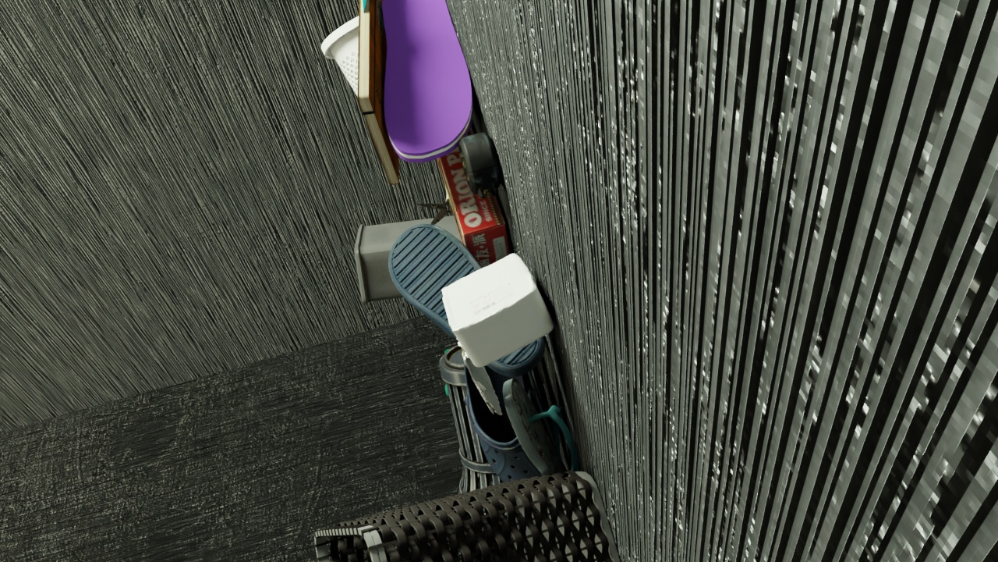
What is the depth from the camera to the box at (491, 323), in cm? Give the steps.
Opposite edges: (442, 290), (501, 414)
True size parallel to the image plane ≈ 14.5 cm
Apparent size = √((501 - 442)² + (414 - 290)²) = 137 px
Focal length ≈ 720 px
Depth = focal length · true size / apparent size = 720 · 14.5 / 137 = 76.2 cm
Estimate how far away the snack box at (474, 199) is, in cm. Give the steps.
Opposite edges: (462, 137), (495, 261)
True size parallel to the image plane ≈ 18.1 cm
Apparent size = √((495 - 462)² + (261 - 137)²) = 128 px
Depth = focal length · true size / apparent size = 720 · 18.1 / 128 = 101.8 cm
